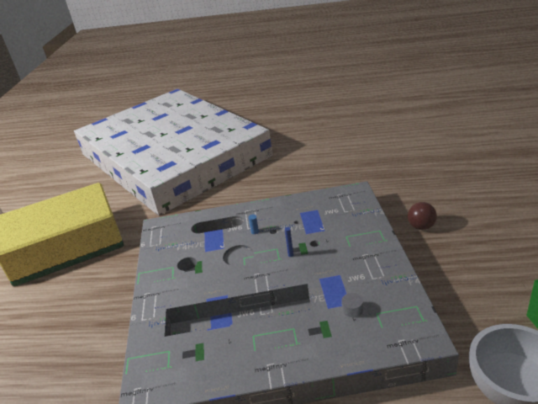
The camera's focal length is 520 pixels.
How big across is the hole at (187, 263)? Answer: 1.7cm
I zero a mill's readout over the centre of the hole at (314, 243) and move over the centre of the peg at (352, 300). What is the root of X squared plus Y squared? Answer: 8.0cm
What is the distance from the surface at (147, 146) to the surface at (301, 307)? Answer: 29.1cm
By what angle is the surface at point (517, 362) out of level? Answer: 0 degrees
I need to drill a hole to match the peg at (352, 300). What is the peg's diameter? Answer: 1.5cm
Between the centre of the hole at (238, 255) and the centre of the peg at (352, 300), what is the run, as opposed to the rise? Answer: 11.2cm
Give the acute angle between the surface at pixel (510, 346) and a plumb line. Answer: 23 degrees
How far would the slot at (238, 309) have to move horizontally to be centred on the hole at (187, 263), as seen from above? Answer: 7.3cm
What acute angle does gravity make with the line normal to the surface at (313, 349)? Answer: 0 degrees
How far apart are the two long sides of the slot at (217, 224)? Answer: 1.7cm
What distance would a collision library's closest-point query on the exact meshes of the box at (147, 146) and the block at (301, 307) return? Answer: 3.2cm
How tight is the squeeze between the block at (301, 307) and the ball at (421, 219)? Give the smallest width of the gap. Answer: 2.1cm
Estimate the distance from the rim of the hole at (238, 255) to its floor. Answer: 0.4cm
